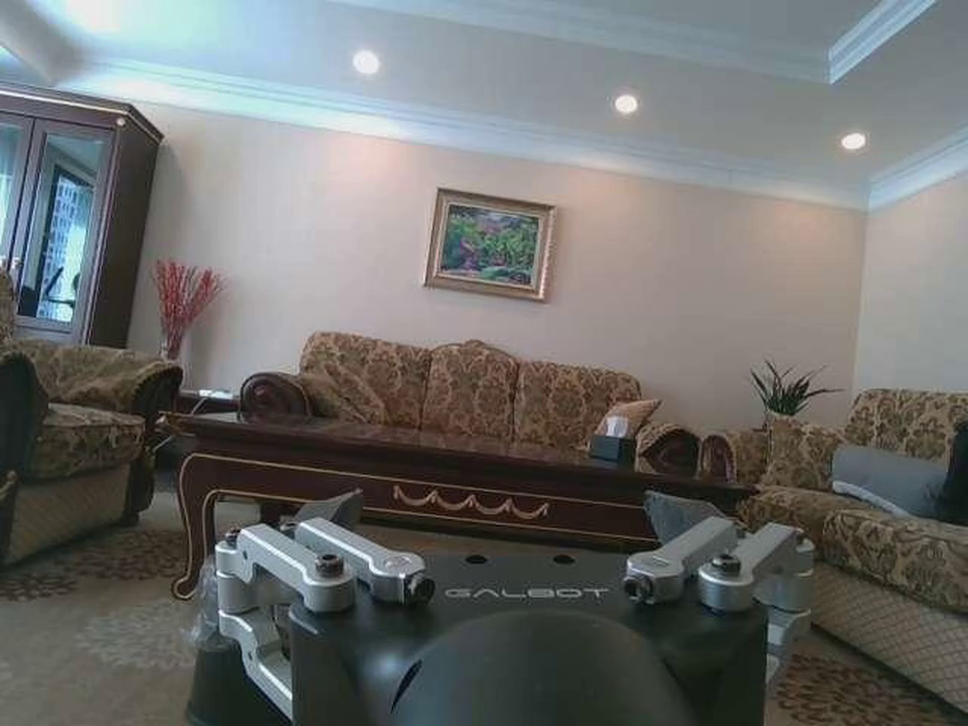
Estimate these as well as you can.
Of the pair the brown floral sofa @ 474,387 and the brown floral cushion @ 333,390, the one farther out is the brown floral sofa.
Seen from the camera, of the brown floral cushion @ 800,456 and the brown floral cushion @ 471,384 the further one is the brown floral cushion @ 471,384.
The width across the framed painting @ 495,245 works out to 77.4cm.
